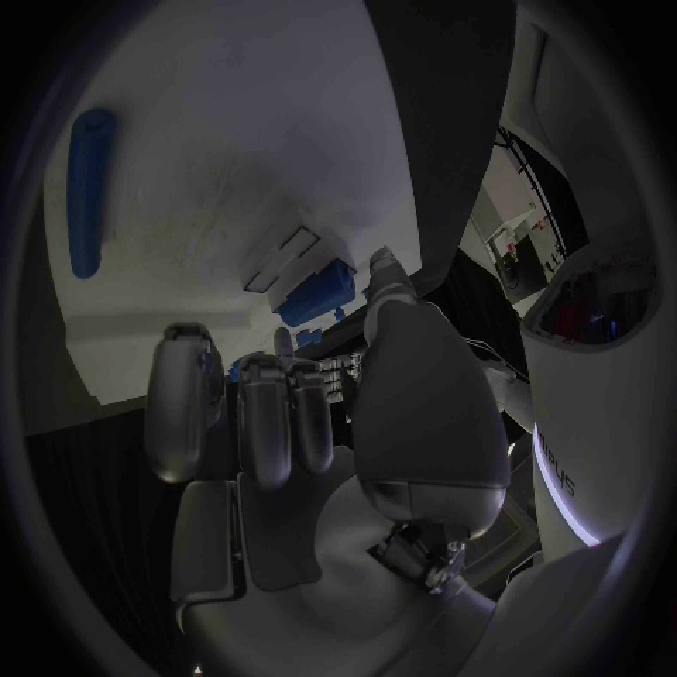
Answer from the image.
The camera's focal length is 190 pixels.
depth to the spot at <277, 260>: 10.5 centimetres.
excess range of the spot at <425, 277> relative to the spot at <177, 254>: 29.9 centimetres.
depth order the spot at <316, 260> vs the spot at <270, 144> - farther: The spot at <316, 260>.
